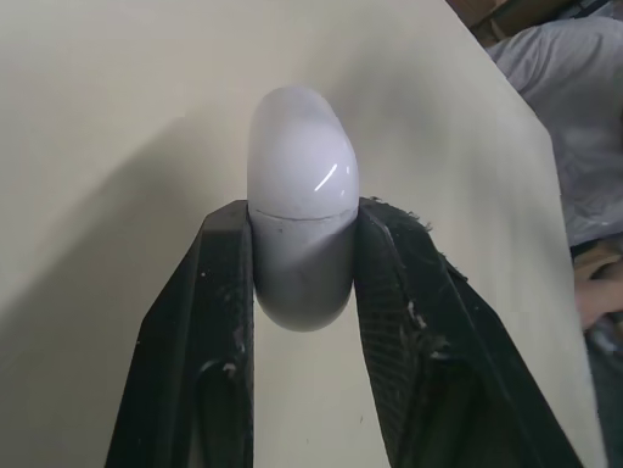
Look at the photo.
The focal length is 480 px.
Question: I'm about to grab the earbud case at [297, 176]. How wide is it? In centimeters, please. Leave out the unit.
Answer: 1.9

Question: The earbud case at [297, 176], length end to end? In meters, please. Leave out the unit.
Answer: 0.047

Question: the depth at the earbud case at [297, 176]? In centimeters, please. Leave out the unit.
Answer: 7.8

